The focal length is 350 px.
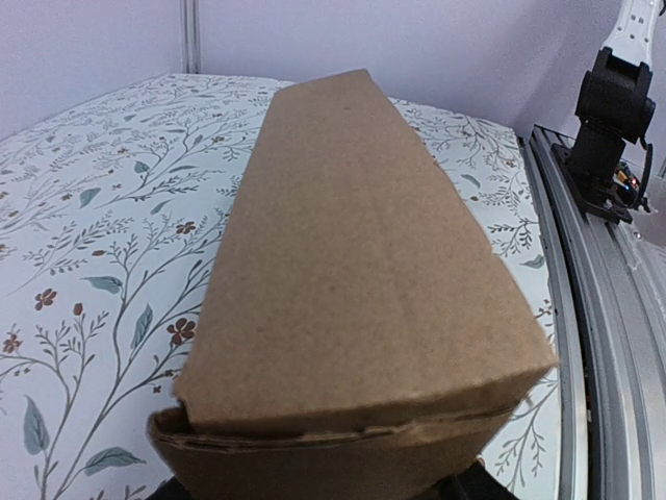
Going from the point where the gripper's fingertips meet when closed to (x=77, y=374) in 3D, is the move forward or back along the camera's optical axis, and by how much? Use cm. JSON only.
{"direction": "forward", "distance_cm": 3.0}

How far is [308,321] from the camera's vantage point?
65mm

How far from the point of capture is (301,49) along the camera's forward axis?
0.589 meters

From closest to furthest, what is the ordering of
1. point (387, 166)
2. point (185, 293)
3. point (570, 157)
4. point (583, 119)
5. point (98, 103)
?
point (387, 166) < point (185, 293) < point (583, 119) < point (570, 157) < point (98, 103)

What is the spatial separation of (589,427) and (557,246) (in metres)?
0.144

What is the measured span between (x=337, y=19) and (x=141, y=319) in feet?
1.931

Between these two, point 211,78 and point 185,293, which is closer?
point 185,293

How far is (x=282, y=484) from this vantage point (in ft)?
0.192

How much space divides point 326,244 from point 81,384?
127 millimetres

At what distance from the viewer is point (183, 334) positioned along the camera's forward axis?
0.148 m

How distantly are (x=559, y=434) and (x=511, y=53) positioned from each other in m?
0.562

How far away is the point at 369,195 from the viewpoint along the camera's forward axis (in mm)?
97

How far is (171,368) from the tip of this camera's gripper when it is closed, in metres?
0.079

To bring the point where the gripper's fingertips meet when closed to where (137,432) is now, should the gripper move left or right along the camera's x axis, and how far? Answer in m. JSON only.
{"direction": "left", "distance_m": 0.074}

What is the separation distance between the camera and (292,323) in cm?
6.5

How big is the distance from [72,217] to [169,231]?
0.286 ft

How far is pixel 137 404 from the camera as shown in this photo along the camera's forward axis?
0.118 m

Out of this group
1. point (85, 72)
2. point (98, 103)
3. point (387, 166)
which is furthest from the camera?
point (85, 72)

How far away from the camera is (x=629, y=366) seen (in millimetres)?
139

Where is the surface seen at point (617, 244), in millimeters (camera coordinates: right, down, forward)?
(240, 0, 230)

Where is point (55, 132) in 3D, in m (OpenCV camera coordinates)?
(-0.346, -0.141, 0.339)

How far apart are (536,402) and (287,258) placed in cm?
13.3

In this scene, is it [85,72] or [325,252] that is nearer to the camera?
[325,252]

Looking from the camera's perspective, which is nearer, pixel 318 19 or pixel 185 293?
pixel 185 293

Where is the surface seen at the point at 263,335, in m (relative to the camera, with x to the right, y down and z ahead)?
(-0.012, 0.017, 0.063)

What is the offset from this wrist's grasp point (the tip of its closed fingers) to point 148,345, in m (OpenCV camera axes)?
(-0.082, -0.008, 0.048)

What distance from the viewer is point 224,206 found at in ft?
0.752
